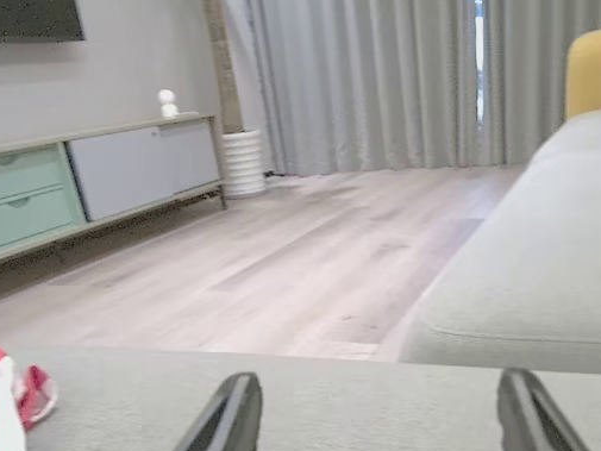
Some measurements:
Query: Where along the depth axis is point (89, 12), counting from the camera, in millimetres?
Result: 3025 mm
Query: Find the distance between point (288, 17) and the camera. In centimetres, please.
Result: 399.8 cm
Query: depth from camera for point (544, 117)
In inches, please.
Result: 133.0 in
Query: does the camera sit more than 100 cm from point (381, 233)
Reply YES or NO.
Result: YES
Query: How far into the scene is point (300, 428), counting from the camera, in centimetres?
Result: 34.8 cm
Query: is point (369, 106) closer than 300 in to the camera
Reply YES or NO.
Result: YES
